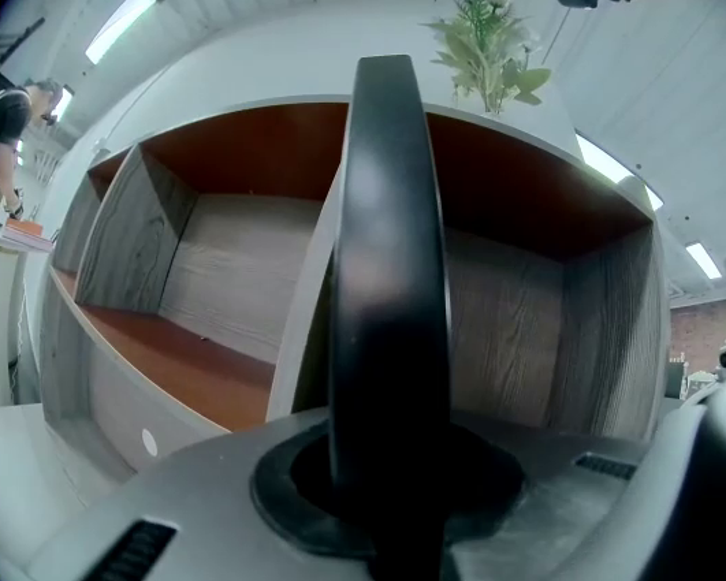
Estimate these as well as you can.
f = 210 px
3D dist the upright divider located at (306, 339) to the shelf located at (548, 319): 269 mm.
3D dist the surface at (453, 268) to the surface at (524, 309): 100 mm.
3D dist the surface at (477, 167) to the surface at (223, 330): 319 mm.
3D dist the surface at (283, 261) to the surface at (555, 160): 277 mm.
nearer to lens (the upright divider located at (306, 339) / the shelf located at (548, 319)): The upright divider.
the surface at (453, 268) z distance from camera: 217 mm.
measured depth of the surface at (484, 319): 202 mm.
